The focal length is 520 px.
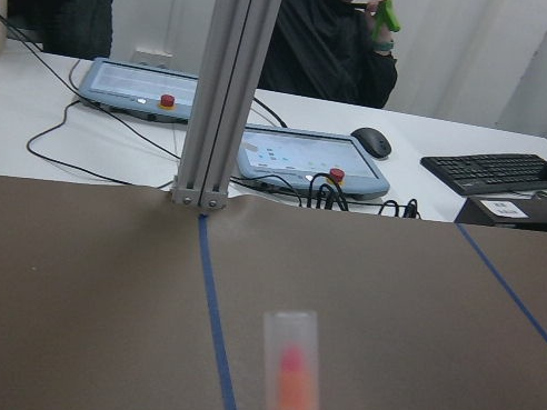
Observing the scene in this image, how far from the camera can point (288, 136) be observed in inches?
42.15

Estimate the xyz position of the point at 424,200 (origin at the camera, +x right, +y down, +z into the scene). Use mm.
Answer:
(307, -9, 1064)

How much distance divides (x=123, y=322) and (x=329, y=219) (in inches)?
12.98

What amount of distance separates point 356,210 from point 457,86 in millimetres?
1674

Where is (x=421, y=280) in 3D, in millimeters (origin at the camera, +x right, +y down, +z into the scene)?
(182, 93, 643)

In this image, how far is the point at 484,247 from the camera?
0.752 m

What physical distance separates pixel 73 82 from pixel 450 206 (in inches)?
32.78

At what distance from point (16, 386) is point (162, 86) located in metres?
0.832

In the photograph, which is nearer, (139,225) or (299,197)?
(139,225)

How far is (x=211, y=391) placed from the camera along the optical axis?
1.409 ft

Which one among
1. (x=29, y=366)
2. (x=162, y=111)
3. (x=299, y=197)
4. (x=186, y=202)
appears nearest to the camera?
(x=29, y=366)

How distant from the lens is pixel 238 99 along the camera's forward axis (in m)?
0.566

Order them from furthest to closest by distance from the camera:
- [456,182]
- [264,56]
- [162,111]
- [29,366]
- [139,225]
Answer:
1. [456,182]
2. [162,111]
3. [139,225]
4. [264,56]
5. [29,366]

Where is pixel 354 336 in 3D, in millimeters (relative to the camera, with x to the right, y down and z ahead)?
(82, 133, 530)

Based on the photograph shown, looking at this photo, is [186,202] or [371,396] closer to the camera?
[371,396]

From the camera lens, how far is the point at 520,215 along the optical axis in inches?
38.04

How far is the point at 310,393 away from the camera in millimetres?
144

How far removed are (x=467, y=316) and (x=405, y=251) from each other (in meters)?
0.114

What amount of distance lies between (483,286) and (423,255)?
0.082 meters

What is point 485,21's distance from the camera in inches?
87.82

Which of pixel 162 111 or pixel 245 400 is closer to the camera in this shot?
pixel 245 400

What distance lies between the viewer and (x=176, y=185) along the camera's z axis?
61.7cm

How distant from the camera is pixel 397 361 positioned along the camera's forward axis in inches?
20.37
